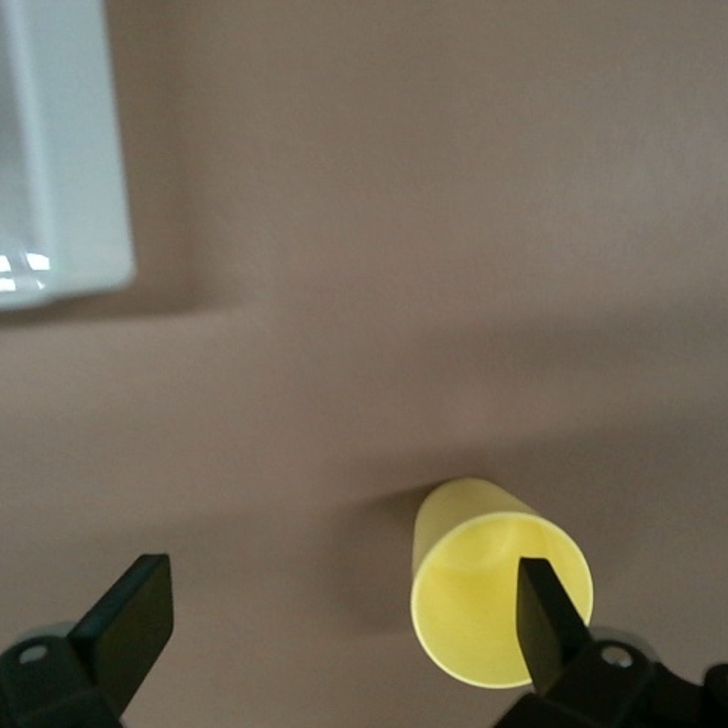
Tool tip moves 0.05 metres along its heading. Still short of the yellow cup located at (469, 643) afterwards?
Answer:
yes
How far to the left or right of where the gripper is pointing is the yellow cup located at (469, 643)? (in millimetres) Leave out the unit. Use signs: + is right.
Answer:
49
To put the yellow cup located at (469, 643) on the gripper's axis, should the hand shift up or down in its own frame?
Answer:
down
